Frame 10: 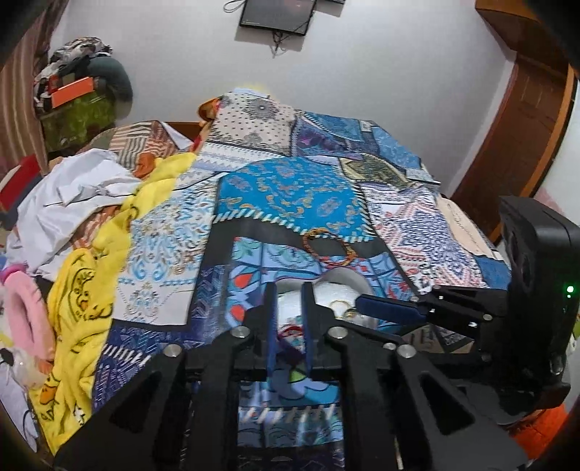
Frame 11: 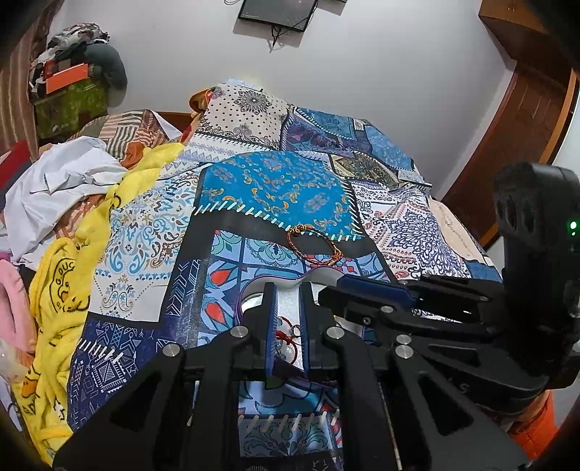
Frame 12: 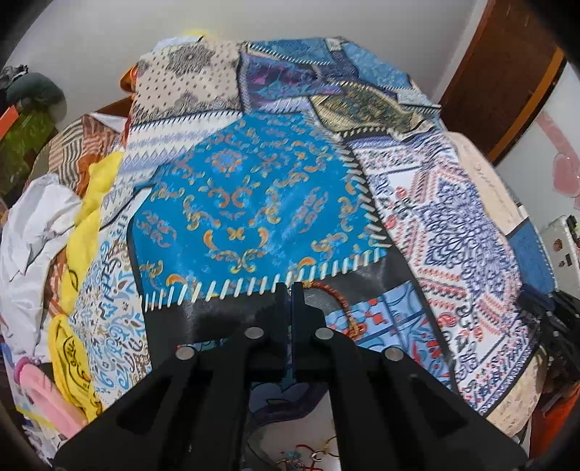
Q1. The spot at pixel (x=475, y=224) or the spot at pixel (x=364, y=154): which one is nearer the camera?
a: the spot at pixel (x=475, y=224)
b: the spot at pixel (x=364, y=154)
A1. a

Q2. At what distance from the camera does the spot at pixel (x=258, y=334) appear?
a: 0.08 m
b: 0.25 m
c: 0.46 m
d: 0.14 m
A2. a

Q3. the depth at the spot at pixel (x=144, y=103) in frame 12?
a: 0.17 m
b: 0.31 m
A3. b

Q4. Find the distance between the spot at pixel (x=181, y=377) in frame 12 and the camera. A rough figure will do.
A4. 0.05 m.

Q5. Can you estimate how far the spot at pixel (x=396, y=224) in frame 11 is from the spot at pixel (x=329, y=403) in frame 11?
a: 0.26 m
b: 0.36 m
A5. a

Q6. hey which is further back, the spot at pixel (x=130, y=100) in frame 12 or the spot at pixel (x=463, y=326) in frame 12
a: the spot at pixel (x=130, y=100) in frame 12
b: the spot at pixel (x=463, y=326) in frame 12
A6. a

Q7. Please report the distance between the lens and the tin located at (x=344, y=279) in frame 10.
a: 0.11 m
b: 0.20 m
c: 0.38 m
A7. b

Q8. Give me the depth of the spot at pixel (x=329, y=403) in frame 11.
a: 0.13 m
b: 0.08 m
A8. a

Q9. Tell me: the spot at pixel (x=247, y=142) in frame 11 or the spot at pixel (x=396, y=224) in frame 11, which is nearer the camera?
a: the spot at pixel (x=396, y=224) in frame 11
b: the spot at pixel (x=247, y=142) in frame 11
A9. a

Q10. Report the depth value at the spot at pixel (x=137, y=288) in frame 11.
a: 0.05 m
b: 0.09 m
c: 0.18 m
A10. c

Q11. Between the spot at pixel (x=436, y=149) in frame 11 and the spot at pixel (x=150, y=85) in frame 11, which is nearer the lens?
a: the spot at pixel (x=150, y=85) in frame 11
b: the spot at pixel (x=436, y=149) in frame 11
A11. a

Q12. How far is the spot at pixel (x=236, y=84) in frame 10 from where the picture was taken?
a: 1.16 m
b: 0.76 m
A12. a

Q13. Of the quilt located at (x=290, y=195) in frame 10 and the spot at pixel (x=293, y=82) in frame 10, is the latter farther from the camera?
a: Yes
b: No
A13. a

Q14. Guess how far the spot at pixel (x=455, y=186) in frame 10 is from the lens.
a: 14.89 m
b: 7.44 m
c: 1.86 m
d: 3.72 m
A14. c

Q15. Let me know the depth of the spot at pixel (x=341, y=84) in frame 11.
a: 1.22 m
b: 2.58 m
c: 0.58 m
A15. a

